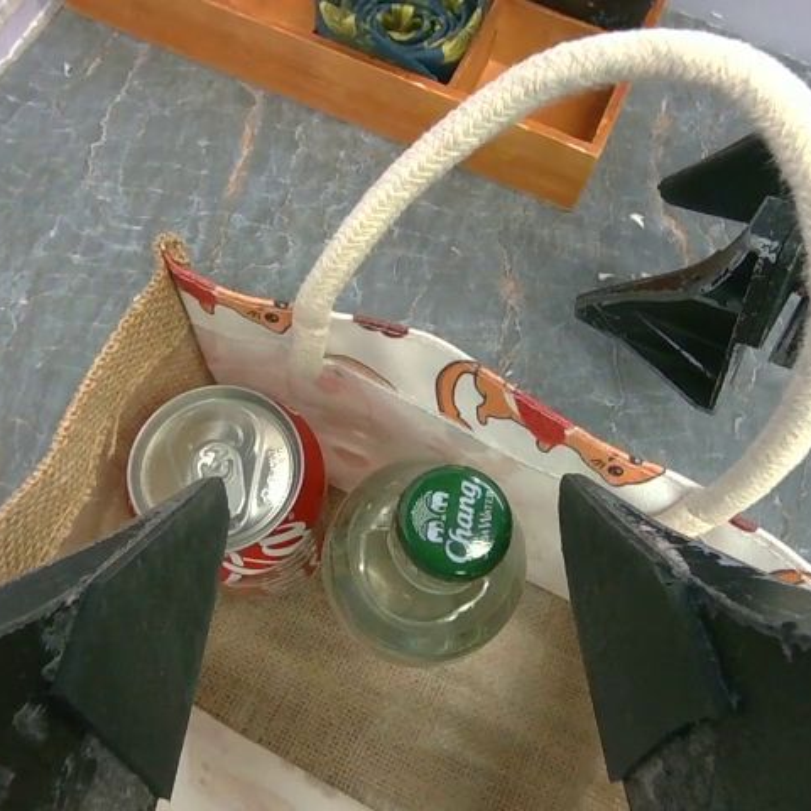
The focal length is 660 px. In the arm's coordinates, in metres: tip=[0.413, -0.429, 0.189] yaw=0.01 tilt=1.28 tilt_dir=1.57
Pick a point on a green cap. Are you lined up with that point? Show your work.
Green cap: at (455, 524)
Spot straight below the gripper: (387, 510)
Error right in the picture ≈ 0.015 m
Error up in the picture ≈ -0.008 m
Picture right, in the arm's axes = (cos(yaw), sin(yaw)) = (cos(0.01), sin(0.01)) = (1.000, 0.010)
Picture up, in the arm's axes = (-sin(yaw), cos(yaw)) = (-0.010, 1.000)
Move = error right · picture right + error up · picture up = 0.015 · (1.000, 0.010) + (-0.008) · (-0.010, 1.000) = (0.015, -0.008) m
Goal = tip + move = (0.413, -0.429) + (0.015, -0.008) = (0.428, -0.437) m
Distance to move = √(0.015² + (-0.008)²) = 0.017 m
Lined up (within 0.02 m)? 0.017 < 0.02, so yes
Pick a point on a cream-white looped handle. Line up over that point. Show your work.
Cream-white looped handle: at (783, 108)
Spot straight below the gripper: (387, 510)
Error right in the picture ≈ 0.061 m
Error up in the picture ≈ 0.043 m
Picture right, in the arm's axes = (cos(yaw), sin(yaw)) = (cos(0.01), sin(0.01)) = (1.000, 0.010)
Picture up, in the arm's axes = (-sin(yaw), cos(yaw)) = (-0.010, 1.000)
Move = error right · picture right + error up · picture up = 0.061 · (1.000, 0.010) + 0.043 · (-0.010, 1.000) = (0.061, 0.044) m
Goal = tip + move = (0.413, -0.429) + (0.061, 0.044) = (0.474, -0.385) m
Distance to move = √(0.061² + 0.044²) = 0.075 m
Lined up already (within 0.02 m)? 0.075 ≥ 0.02, so no
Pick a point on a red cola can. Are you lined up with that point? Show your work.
Red cola can: at (227, 431)
Spot straight below the gripper: (387, 510)
Error right in the picture ≈ -0.050 m
Error up in the picture ≈ 0.032 m
Picture right, in the arm's axes = (cos(yaw), sin(yaw)) = (cos(0.01), sin(0.01)) = (1.000, 0.010)
Picture up, in the arm's axes = (-sin(yaw), cos(yaw)) = (-0.010, 1.000)
Move = error right · picture right + error up · picture up = -0.050 · (1.000, 0.010) + 0.032 · (-0.010, 1.000) = (-0.050, 0.032) m
Goal = tip + move = (0.413, -0.429) + (-0.050, 0.032) = (0.363, -0.397) m
Distance to move = √((-0.050)² + 0.032²) = 0.059 m
Lined up (within 0.02 m)? 0.059 ≥ 0.02, so no
